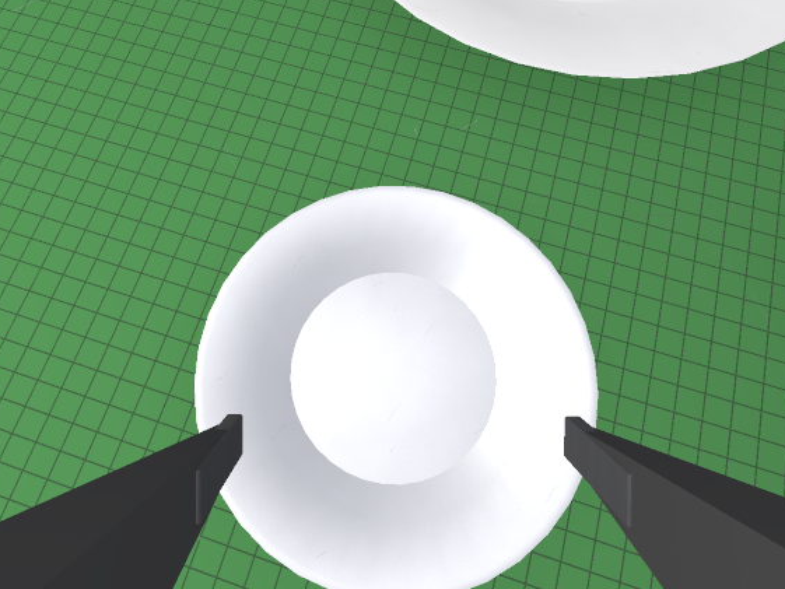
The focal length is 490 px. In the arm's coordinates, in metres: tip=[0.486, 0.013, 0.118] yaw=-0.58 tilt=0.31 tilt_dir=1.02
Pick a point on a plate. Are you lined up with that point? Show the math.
Plate: pixel (396, 391)
Going straight down, the gripper lands at: (398, 429)
Gap right in the picture ≈ 0.000 m
Gap up in the picture ≈ 0.013 m
Picture right, in the arm's axes = (cos(yaw), sin(yaw)) = (cos(-0.58), sin(-0.58)) = (0.836, -0.548)
Picture up, in the arm's axes = (-sin(yaw), cos(yaw)) = (0.548, 0.836)
Move = gap right × picture right + gap up × picture up = 0.000 × (0.836, -0.548) + 0.013 × (0.548, 0.836) = (0.007, 0.011) m
Target = tip + move = (0.486, 0.013) + (0.007, 0.011) = (0.493, 0.024) m
Distance to move = √(0.007² + 0.011²) = 0.013 m
Lined up (within 0.02 m)? 0.013 < 0.02, so yes
